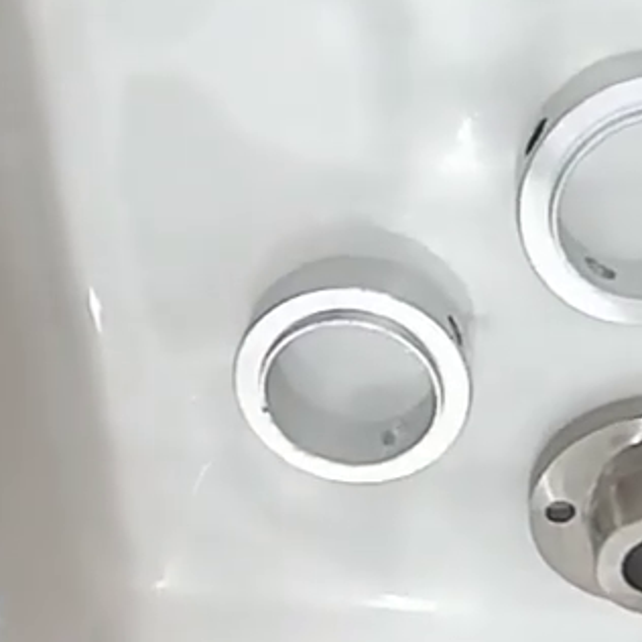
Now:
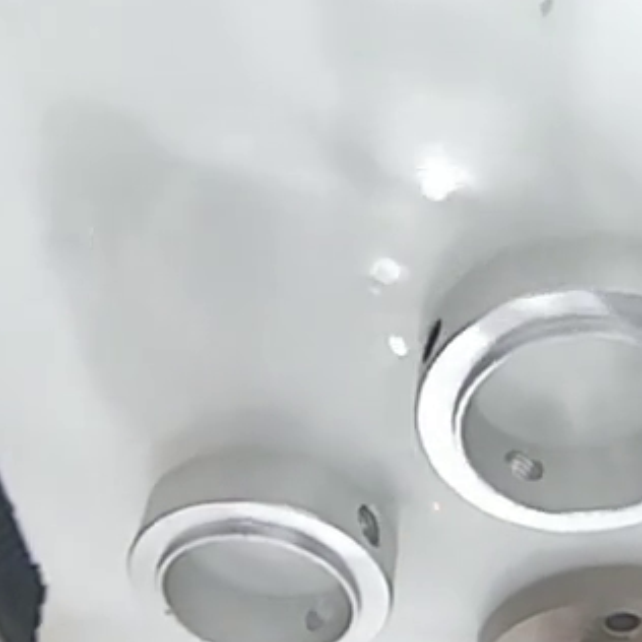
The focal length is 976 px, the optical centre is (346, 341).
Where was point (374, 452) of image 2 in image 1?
[465, 259]
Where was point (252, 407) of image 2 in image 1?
[366, 208]
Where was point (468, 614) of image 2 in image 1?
[526, 441]
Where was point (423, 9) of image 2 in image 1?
out of view
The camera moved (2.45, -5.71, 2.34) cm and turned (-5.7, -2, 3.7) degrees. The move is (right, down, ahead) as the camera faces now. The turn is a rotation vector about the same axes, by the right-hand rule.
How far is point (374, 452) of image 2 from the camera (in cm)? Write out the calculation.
In image 1: (465, 259)
Lens distortion: small
With the camera's turn undone = (465, 259) rotated by (5.7, 2, -3.7) degrees = (493, 151)
Parallax in y = 151 - 452 = -301 px
Pixels from centre = 151 - 341 = -190 px
Depth = (focal length * move down - pixels from centre * move ahead) / parallax = (976 * (-5.71) - (-190) * 2.34) / (-301) = (-5572.96 - (-444.6)) / (-301) = -5128.36 / (-301) = 17.0 cm
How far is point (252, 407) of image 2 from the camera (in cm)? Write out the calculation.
In image 1: (366, 208)
Lens distortion: small
With the camera's turn undone = (366, 208) rotated by (5.7, 2, -3.7) degrees = (389, 105)
Parallax in y = 105 - 407 = -302 px
Pixels from centre = 105 - 341 = -236 px
Depth = (focal length * move down - pixels from centre * move ahead) / parallax = (976 * (-5.71) - (-236) * 2.34) / (-302) = (-5572.96 - (-552.24)) / (-302) = -5020.72 / (-302) = 16.6 cm
